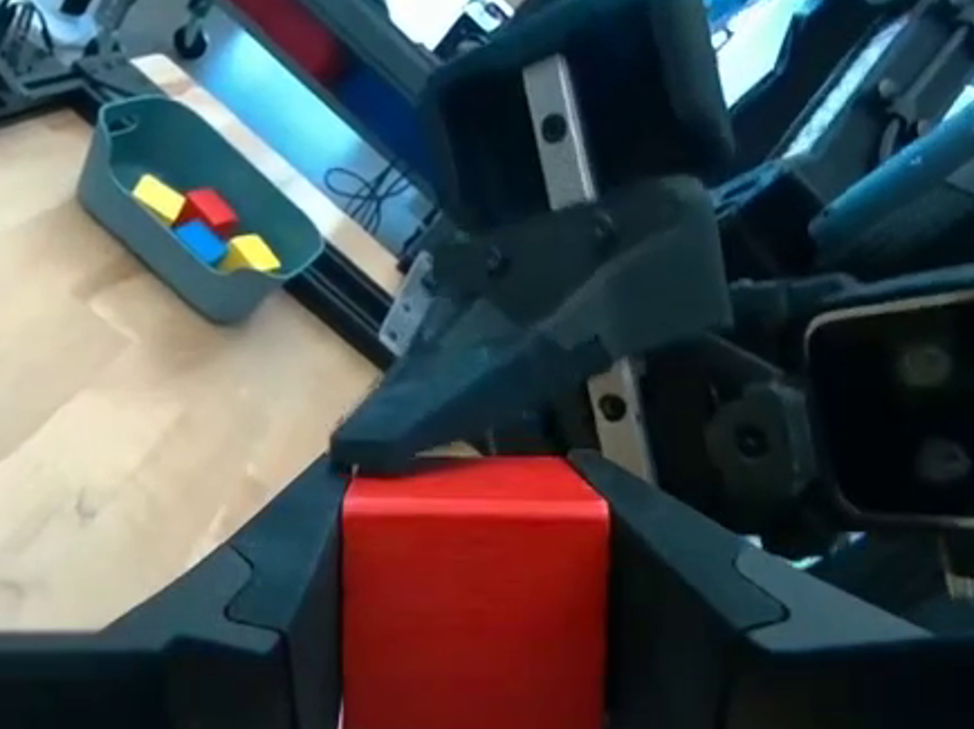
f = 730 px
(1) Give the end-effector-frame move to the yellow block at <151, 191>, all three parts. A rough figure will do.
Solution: 16 cm to the left, 0 cm up and 38 cm forward in the gripper frame.
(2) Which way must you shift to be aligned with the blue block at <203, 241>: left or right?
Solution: Pretty sure it's left.
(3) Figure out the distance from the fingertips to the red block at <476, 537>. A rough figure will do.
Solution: Roughly 3 cm.
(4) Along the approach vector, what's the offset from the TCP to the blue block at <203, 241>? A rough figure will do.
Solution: About 38 cm along the axis.
